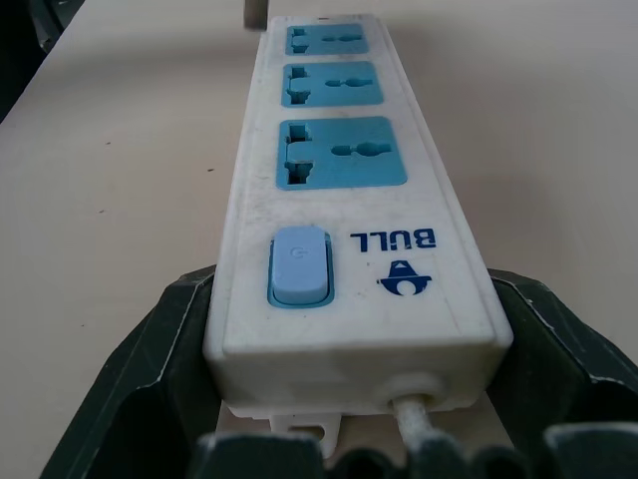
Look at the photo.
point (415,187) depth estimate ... 0.09 m
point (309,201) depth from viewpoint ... 0.09 m
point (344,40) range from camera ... 0.16 m
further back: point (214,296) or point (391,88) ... point (391,88)
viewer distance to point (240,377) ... 0.07 m
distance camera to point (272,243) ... 0.08 m
